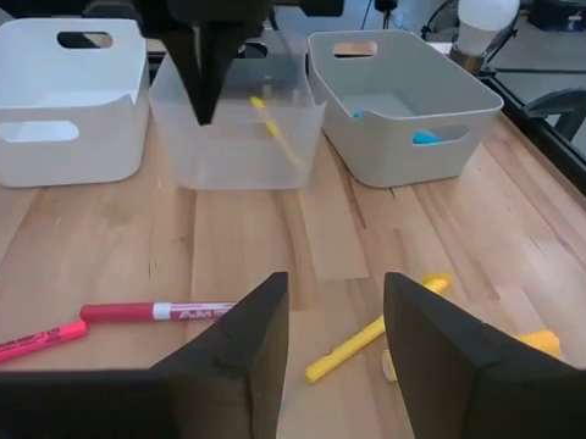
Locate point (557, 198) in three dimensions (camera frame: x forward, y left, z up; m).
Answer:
(0.390, -0.266, 0.022)

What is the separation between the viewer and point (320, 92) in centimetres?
40.3

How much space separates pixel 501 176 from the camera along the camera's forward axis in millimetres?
410

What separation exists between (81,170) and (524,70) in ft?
10.391

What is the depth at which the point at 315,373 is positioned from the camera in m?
0.241

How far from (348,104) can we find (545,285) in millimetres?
303

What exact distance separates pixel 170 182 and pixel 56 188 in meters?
0.098

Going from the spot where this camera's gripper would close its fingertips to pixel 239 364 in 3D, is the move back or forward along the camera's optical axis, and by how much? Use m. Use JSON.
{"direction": "back", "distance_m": 0.049}

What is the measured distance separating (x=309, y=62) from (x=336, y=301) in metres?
0.278

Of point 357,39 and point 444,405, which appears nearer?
point 444,405

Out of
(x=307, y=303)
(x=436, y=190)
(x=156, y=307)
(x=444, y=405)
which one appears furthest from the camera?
(x=436, y=190)

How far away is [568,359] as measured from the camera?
0.861ft

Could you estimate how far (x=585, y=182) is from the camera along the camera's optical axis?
39.5cm

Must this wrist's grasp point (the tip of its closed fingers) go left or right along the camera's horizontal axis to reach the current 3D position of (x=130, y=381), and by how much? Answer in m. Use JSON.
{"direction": "left", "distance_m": 0.027}

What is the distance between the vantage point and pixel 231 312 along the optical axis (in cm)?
7.9

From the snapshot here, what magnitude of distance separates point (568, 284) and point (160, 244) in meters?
0.327

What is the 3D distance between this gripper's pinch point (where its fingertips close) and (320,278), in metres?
0.194

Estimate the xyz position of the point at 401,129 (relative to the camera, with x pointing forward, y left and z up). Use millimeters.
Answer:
(332, -91, 75)

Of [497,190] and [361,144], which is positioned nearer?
[361,144]

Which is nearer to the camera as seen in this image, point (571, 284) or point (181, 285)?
point (181, 285)

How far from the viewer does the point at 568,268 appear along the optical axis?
32.2 cm

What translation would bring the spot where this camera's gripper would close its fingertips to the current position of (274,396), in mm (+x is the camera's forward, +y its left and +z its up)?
(-29, 17, -17)

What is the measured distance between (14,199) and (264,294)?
13.63 inches

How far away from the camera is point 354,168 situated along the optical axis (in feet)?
1.259

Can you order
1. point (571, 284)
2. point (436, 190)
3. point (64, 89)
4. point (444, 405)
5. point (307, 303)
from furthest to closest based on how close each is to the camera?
point (64, 89)
point (436, 190)
point (571, 284)
point (307, 303)
point (444, 405)

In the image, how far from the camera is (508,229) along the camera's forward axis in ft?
1.155

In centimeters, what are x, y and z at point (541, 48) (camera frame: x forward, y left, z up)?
(308.5, -197.3, 136.3)
